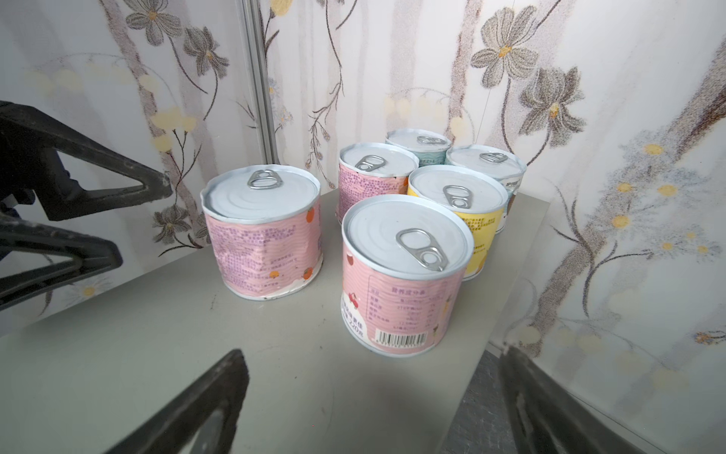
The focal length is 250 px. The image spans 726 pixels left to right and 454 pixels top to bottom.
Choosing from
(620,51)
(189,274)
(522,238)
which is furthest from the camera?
(620,51)

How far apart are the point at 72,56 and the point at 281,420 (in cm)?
69.8

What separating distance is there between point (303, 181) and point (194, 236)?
0.72 m

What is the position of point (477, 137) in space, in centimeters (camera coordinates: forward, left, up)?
(45.8, -18.6, 13.3)

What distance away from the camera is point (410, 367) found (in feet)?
0.48

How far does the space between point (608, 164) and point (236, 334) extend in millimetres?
487

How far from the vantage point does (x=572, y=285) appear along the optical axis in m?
0.45

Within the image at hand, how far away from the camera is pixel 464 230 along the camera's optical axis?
152 mm

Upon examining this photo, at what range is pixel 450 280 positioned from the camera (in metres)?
0.13

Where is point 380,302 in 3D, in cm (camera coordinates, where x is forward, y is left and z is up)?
(13.1, -0.4, -4.1)

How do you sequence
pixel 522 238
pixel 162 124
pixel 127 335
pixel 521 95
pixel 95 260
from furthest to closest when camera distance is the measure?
pixel 162 124, pixel 521 95, pixel 522 238, pixel 127 335, pixel 95 260

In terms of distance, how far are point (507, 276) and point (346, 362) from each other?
147 millimetres

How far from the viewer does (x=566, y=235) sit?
428mm

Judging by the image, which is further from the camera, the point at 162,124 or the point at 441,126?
the point at 162,124

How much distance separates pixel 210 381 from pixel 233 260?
98mm

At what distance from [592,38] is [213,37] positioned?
2.430ft

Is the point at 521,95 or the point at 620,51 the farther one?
the point at 521,95

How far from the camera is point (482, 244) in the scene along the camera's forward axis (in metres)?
0.19

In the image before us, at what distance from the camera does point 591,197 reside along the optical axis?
39.1 centimetres

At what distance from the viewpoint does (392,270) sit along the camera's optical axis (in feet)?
0.39

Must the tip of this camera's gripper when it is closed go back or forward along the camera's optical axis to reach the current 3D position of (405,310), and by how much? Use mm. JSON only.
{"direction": "forward", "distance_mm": 36}

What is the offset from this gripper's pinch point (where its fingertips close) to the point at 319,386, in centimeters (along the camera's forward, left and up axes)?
(4.2, 2.7, -3.3)

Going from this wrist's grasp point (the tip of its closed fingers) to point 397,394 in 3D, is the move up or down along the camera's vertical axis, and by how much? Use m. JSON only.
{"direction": "down", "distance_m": 0.037}

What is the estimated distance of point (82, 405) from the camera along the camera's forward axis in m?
0.12

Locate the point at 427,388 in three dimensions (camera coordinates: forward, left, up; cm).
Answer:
(13.8, -2.9, -8.6)

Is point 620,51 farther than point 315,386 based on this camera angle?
Yes

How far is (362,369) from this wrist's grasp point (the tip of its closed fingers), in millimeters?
59
